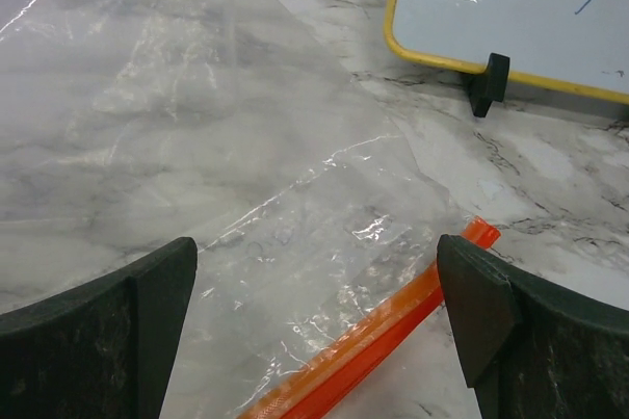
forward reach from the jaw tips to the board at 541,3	195mm
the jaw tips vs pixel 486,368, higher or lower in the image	higher
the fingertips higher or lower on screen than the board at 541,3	lower
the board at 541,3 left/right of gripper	right
